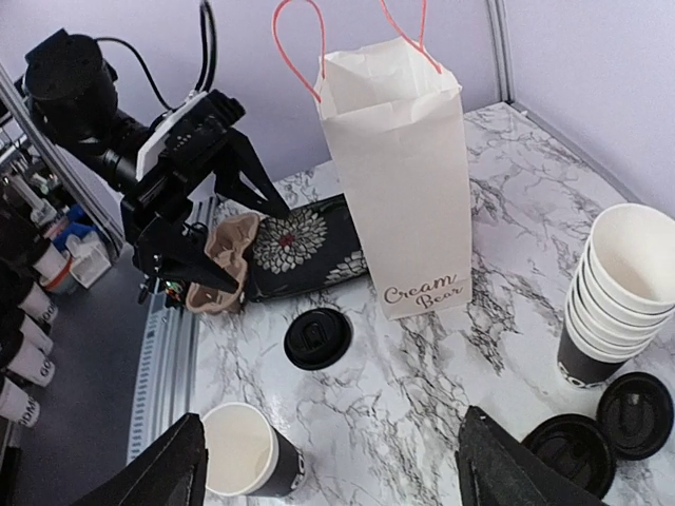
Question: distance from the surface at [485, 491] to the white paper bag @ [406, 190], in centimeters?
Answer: roughly 25.4 centimeters

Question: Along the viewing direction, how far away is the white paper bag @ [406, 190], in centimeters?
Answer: roughly 30.1 centimeters

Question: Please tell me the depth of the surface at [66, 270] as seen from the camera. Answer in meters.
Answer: roughly 0.734 meters

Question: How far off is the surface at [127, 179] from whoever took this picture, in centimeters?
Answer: roughly 23.8 centimeters

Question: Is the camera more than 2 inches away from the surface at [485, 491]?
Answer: yes

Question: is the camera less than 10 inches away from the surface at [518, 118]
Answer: no

